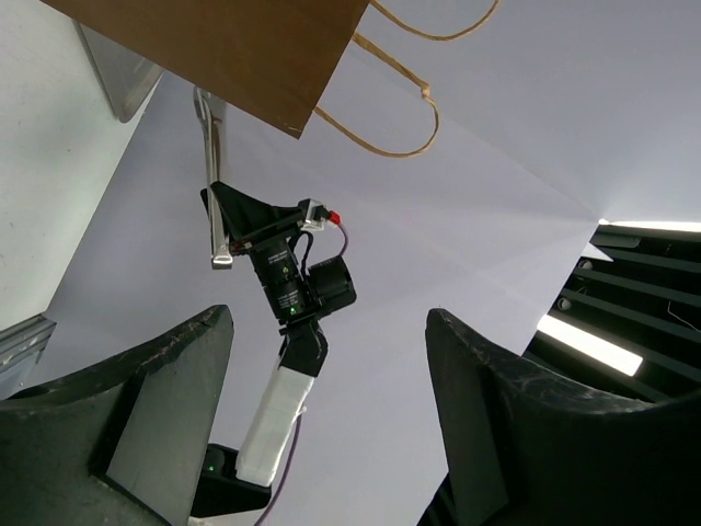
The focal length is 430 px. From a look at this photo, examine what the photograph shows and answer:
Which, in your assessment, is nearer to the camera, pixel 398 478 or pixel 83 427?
pixel 83 427

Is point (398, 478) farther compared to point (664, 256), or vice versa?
point (664, 256)

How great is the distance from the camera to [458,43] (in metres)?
0.648

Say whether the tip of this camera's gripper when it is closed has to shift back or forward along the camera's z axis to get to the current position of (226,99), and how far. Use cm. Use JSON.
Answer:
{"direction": "forward", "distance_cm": 19.1}

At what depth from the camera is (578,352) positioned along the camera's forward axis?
2.231 meters

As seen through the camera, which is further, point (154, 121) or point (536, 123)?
point (154, 121)

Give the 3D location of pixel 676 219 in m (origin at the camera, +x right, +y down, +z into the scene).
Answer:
(0.634, -0.091, 0.807)

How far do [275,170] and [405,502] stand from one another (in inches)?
31.36

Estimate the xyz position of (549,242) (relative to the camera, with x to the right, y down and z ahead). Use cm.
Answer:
(46.8, -5.7, 96.7)

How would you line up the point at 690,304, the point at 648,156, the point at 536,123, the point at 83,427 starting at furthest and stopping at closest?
the point at 690,304
the point at 536,123
the point at 648,156
the point at 83,427

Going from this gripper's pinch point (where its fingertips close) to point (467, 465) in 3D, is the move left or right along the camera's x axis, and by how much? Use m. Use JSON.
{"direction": "right", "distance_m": 0.035}

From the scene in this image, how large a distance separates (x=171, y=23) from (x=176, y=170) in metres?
0.579

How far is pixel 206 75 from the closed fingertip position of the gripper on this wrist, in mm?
253

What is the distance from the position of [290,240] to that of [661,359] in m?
1.993

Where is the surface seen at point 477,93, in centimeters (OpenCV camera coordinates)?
(23.8, -30.6, 75.3)

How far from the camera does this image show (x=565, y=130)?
723mm

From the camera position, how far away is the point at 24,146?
0.483m

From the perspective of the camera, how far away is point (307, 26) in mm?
234

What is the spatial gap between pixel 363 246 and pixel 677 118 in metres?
0.544

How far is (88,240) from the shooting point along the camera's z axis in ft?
2.670

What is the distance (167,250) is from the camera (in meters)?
0.842

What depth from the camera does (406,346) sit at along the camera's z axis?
93.9cm

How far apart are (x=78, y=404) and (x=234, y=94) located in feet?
1.009

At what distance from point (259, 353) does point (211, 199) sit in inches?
16.82

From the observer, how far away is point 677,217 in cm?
79.6

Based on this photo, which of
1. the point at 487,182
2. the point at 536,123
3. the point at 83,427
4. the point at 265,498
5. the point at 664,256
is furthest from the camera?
the point at 664,256

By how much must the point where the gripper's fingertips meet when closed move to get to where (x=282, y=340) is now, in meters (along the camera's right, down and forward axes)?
(-0.120, 0.135, 0.753)
